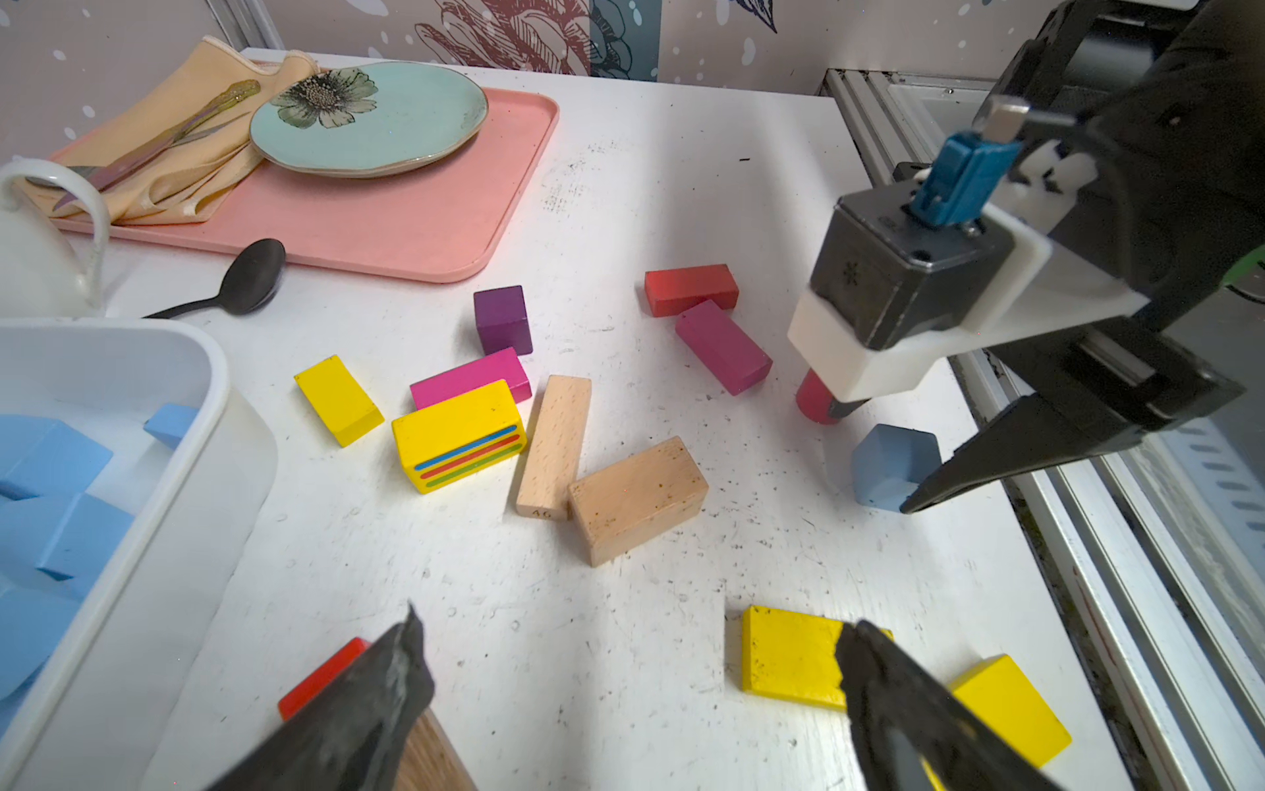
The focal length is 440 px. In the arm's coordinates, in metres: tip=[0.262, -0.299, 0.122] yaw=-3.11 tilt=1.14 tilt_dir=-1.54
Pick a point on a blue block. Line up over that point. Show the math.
Blue block: pixel (898, 454)
Spot straight below the gripper: (626, 698)
Error right in the picture ≈ 0.130 m
Error up in the picture ≈ 0.089 m
Picture right, in the arm's axes = (cos(yaw), sin(yaw)) = (cos(-3.11), sin(-3.11)) = (-1.000, -0.032)
Picture up, in the arm's axes = (-sin(yaw), cos(yaw)) = (0.032, -1.000)
Move = error right × picture right + error up × picture up = 0.130 × (-1.000, -0.032) + 0.089 × (0.032, -1.000) = (-0.127, -0.093) m
New position = tip + move = (0.262, -0.299) + (-0.127, -0.093) = (0.135, -0.392) m
Length of the move = √((-0.127)² + (-0.093)²) = 0.157 m
Already lined up (within 0.02 m)? 0.157 ≥ 0.02, so no
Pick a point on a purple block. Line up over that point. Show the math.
Purple block: pixel (498, 306)
Spot straight below the gripper: (626, 698)
Error right in the picture ≈ -0.077 m
Error up in the picture ≈ 0.181 m
Picture right, in the arm's axes = (cos(yaw), sin(yaw)) = (cos(-3.11), sin(-3.11)) = (-1.000, -0.032)
Picture up, in the arm's axes = (-sin(yaw), cos(yaw)) = (0.032, -1.000)
Move = error right × picture right + error up × picture up = -0.077 × (-1.000, -0.032) + 0.181 × (0.032, -1.000) = (0.083, -0.179) m
New position = tip + move = (0.262, -0.299) + (0.083, -0.179) = (0.345, -0.478) m
Length of the move = √(0.083² + (-0.179)²) = 0.197 m
Already lined up (within 0.02 m)? 0.197 ≥ 0.02, so no
